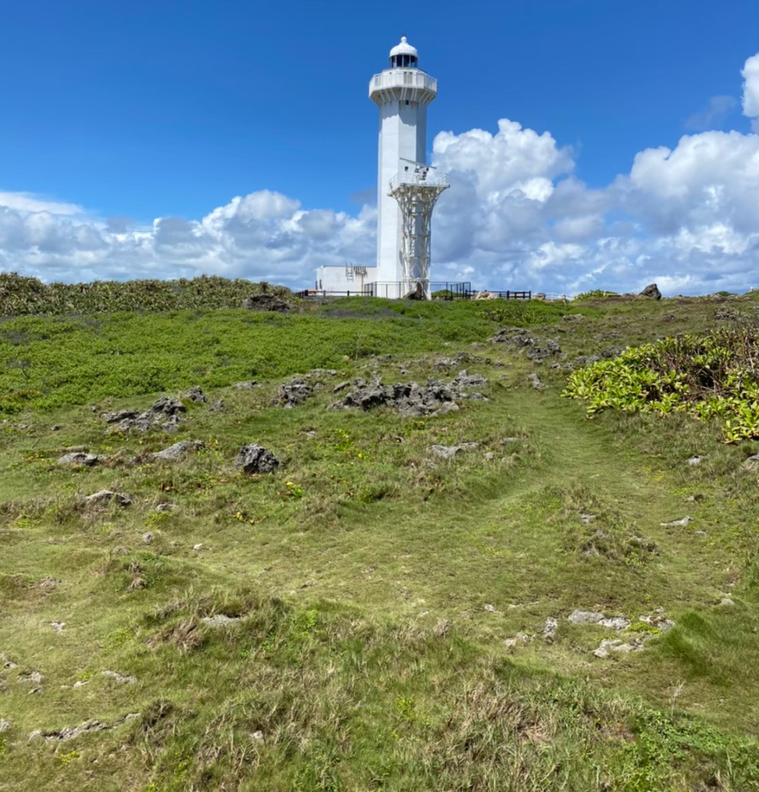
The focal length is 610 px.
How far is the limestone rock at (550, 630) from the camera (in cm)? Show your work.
Endpoints: (554, 618), (546, 640)
Physical span ~ 29.6 cm
Span in the image = sqrt((554 - 546)**2 + (640 - 618)**2) = 23 px
Distance = focal length * physical span / span in the image = 610 * 29.6 / 23 = 785.0 cm
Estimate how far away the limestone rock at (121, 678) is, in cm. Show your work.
Endpoints: (100, 672), (136, 682)
Physical span ~ 37.9 cm
Span in the image = sqrt((136 - 100)**2 + (682 - 672)**2) = 37 px
Distance = focal length * physical span / span in the image = 610 * 37.9 / 37 = 624.8 cm
